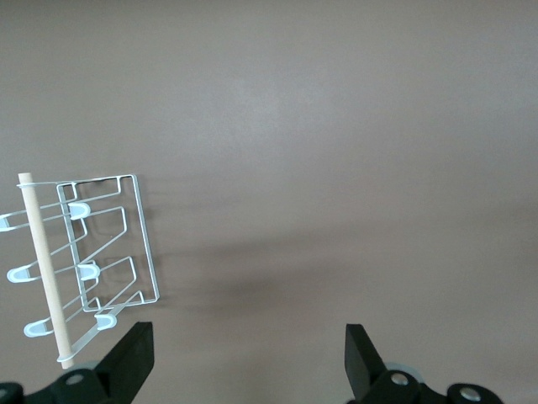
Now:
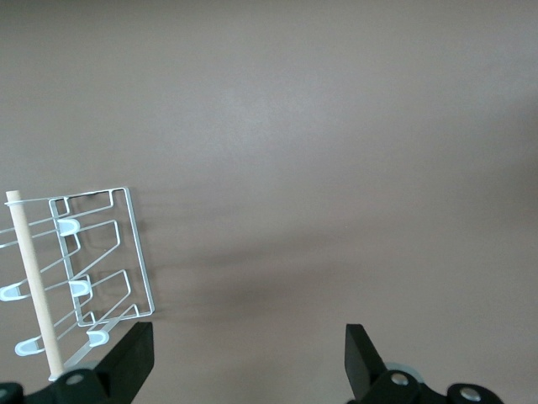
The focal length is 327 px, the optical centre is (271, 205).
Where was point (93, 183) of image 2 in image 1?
[101, 170]
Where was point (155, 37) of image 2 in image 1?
[166, 24]
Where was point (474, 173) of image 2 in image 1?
[480, 169]
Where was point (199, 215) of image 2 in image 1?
[206, 204]
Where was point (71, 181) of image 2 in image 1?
[79, 166]
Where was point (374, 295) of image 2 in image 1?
[377, 287]
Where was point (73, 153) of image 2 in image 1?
[82, 139]
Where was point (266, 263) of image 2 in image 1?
[271, 253]
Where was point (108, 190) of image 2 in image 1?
[116, 177]
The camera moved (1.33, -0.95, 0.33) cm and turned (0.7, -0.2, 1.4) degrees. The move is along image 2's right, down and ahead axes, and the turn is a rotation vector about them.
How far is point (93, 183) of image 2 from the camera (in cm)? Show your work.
Match in image 1: (101, 170)
Lens distortion: small
Without the rotation = (101, 170) rotated by (-0.7, 0.2, -1.4) degrees = (102, 178)
Disparity in x = 102 - 93 = 9 px, too small to triangulate
Depth by eye: about 54.6 cm
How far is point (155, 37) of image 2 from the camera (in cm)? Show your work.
Match in image 1: (166, 24)
Lens distortion: small
Without the rotation = (166, 24) rotated by (-0.7, 0.2, -1.4) degrees = (164, 32)
Disparity in x = 164 - 155 = 9 px, too small to triangulate
Depth by eye: about 51.9 cm
